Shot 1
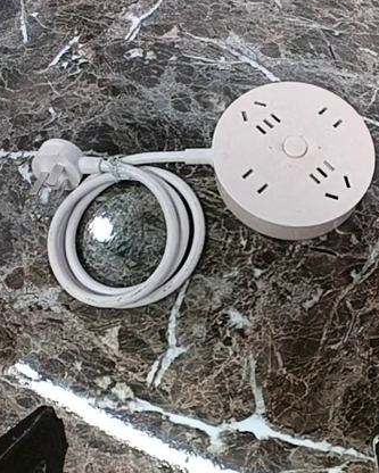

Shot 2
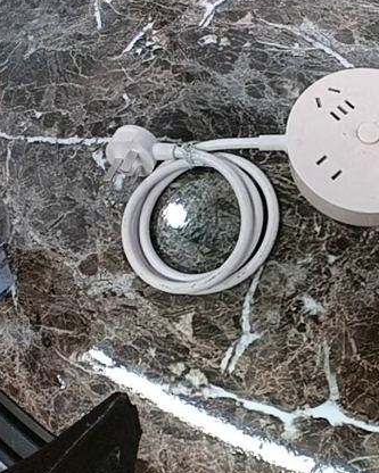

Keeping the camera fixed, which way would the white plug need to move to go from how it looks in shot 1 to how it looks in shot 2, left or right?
Right
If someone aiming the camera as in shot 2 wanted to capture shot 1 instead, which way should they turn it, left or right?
Right
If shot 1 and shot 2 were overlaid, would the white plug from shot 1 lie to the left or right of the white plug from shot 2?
Left
